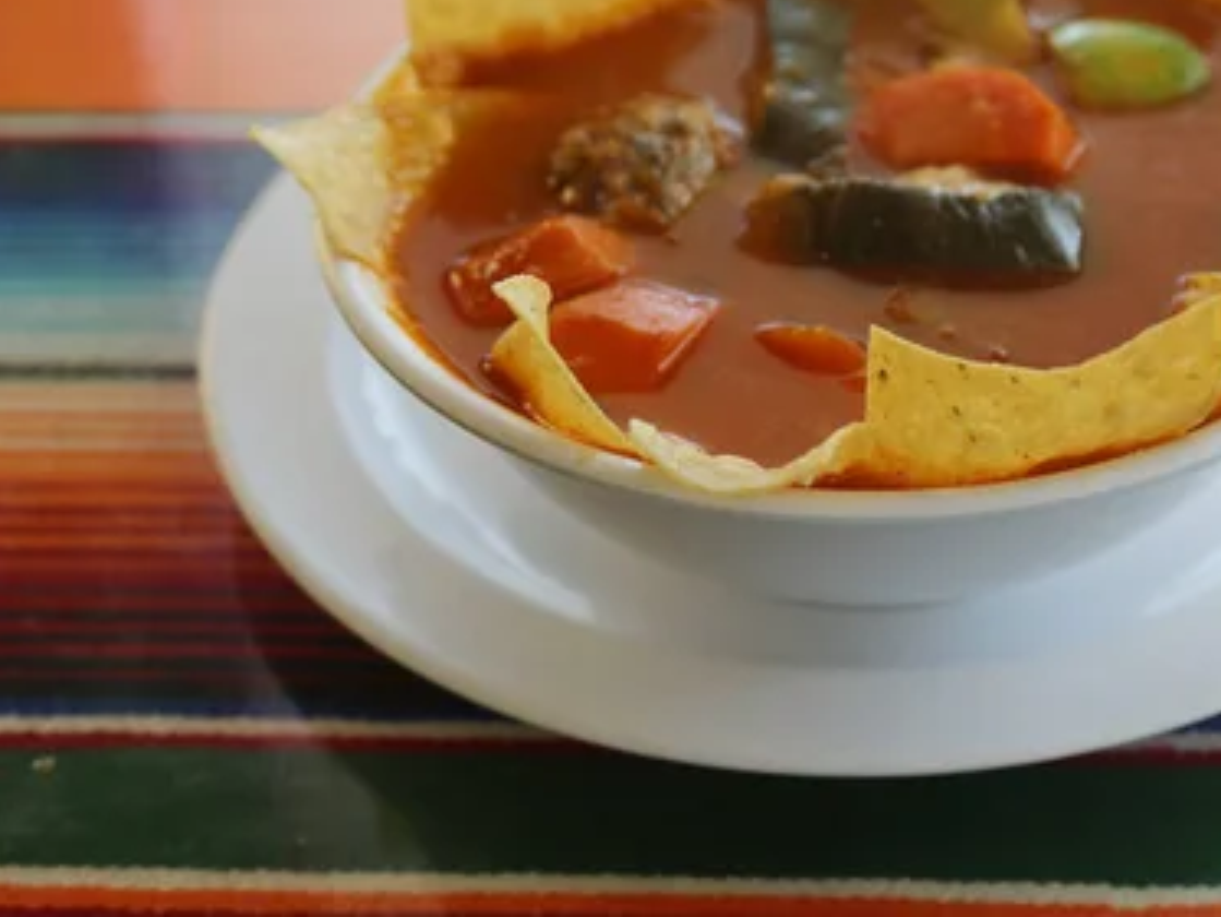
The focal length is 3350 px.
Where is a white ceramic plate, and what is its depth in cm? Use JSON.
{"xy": [859, 673], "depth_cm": 53.3}
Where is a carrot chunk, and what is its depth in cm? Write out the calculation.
Position in the image: (970, 122)
Opposite edges: (862, 112), (1075, 135)
Apparent size = sqrt((1075 - 862)**2 + (135 - 112)**2) = 214 px
Physical size ~ 3.9 cm
Depth = focal length * physical size / apparent size = 3350 * 3.9 / 214 = 61.1 cm
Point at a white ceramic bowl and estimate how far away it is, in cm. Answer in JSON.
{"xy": [862, 525], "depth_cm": 50.2}
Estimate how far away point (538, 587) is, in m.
0.549
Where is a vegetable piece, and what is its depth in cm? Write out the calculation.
Position in the image: (918, 224)
Opposite edges: (747, 217), (1081, 234)
Apparent size = sqrt((1081 - 747)**2 + (234 - 217)**2) = 334 px
Physical size ~ 5.7 cm
Depth = focal length * physical size / apparent size = 3350 * 5.7 / 334 = 57.2 cm
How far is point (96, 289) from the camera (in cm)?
64.6
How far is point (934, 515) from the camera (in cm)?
50.0
